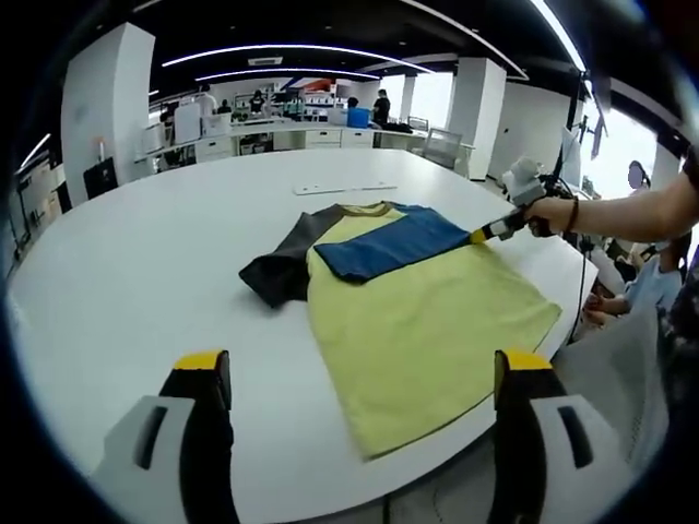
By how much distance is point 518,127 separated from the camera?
3.59 metres

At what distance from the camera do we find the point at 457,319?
27.0 cm

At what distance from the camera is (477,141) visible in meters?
3.72

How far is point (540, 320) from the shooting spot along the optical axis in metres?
0.27

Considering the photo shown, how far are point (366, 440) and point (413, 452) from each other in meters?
0.04

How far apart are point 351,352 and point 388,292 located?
0.338 feet

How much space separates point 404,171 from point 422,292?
645 millimetres

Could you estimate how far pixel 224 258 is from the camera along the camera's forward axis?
32.1cm

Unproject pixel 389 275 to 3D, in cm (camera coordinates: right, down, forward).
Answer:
(4.2, 2.6, 32.6)

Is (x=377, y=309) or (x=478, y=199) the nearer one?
(x=377, y=309)

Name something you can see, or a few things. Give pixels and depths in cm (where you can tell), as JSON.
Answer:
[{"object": "thin white strip", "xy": [344, 188], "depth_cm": 59.6}, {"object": "round white table", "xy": [142, 251]}, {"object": "yellow T-shirt", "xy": [426, 317], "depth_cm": 27.0}, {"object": "dark grey sleeve", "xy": [282, 262], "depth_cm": 29.2}]

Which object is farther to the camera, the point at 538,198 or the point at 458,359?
the point at 538,198

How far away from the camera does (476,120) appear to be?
347.7cm

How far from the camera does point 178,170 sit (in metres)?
0.74

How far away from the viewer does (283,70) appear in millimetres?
4720

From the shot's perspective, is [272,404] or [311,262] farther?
[311,262]

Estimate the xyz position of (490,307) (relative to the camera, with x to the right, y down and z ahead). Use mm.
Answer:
(189, 72, 289)

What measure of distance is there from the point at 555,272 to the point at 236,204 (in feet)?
2.48
